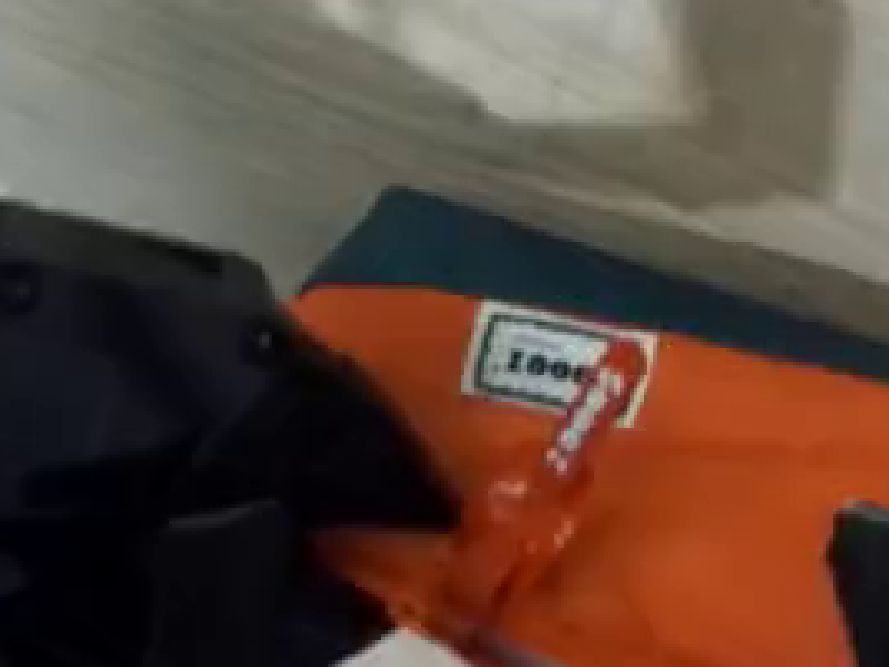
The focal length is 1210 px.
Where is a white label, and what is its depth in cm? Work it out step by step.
Pixel: (535, 350)
Opposite edges: (552, 409), (569, 321)
Apparent size = √((569 - 552)² + (409 - 321)²) = 90 px
True size ≈ 1.8 cm
Distance = focal length · true size / apparent size = 1210 · 1.8 / 90 = 24.2 cm
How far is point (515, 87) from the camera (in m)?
0.27
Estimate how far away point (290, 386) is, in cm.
19.1
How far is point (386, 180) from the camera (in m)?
0.28
